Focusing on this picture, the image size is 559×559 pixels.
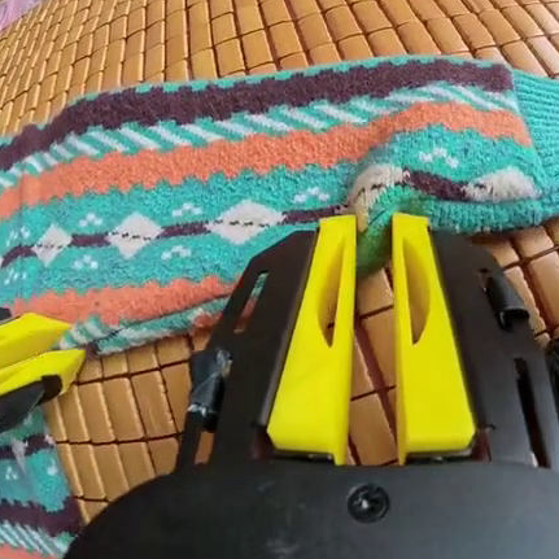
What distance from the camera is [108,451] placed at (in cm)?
20.5

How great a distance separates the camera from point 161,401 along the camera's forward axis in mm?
200

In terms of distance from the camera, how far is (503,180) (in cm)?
14.8

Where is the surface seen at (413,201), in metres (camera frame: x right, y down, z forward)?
(0.061, -0.036, 0.157)

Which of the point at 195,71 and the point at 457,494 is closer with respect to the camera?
the point at 457,494

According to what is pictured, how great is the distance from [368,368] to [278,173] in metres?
0.11

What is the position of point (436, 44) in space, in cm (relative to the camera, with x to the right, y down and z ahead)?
(10.0, -15.8, 19.4)

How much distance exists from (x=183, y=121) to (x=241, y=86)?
0.04 metres

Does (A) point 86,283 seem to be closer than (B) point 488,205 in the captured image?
No

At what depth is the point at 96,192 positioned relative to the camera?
0.736 feet

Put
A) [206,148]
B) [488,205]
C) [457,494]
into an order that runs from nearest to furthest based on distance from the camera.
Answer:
[457,494], [488,205], [206,148]

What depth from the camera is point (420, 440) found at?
60 mm

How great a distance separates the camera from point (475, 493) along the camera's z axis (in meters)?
0.04

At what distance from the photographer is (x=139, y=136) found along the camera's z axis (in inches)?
8.73

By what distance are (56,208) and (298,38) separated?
0.689ft

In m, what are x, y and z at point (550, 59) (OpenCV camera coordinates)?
(0.178, -0.147, 0.166)

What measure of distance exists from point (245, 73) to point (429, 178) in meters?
0.16

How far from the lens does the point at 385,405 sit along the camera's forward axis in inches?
6.32

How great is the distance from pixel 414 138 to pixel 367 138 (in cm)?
2.7

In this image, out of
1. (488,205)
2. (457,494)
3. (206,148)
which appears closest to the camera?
(457,494)

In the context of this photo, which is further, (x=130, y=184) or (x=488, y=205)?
(x=130, y=184)

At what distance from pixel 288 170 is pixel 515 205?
12.2cm

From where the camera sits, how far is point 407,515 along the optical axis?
0.05 meters
